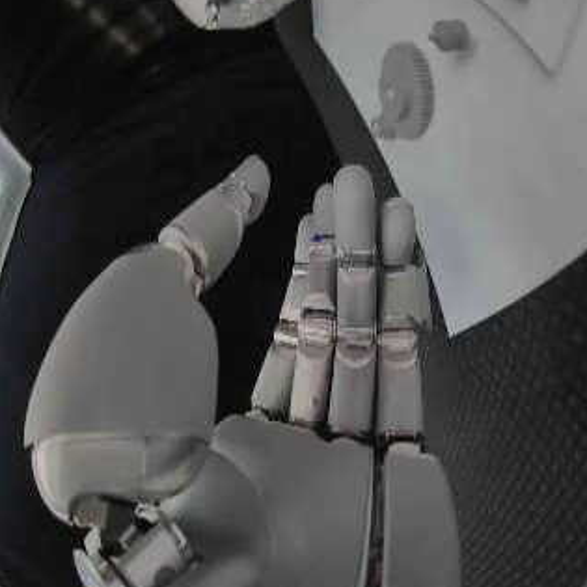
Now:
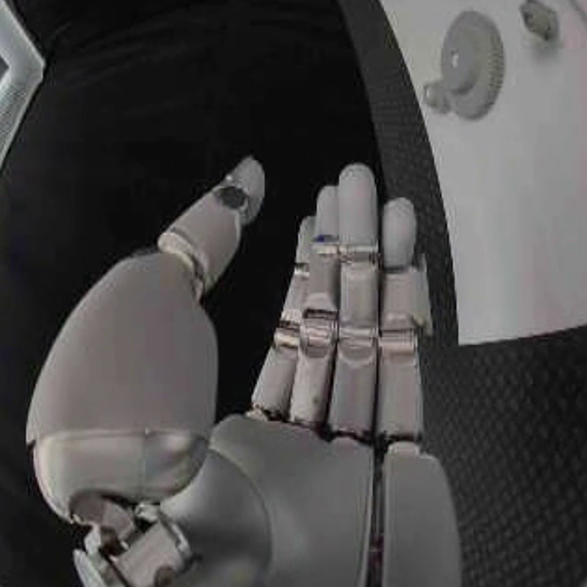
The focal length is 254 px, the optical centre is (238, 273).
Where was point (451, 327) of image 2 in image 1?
[439, 320]
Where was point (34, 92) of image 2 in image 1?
[24, 199]
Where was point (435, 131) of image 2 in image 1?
[389, 156]
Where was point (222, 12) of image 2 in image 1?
[188, 90]
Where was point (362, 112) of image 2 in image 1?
[332, 149]
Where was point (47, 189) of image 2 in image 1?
[48, 290]
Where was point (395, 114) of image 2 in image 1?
[356, 150]
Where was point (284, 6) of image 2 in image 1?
[243, 70]
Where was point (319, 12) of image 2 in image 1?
[276, 66]
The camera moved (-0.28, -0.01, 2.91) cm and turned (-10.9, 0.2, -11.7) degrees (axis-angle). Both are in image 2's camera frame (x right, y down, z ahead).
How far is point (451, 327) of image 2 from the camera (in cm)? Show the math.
Same point in image 1: (439, 320)
Lens distortion: too large to triangulate
Depth by eye ≈ 16.7 cm
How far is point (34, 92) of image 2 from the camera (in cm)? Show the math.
Same point in image 1: (24, 199)
Lens distortion: too large to triangulate
Depth by eye ≈ 113.4 cm
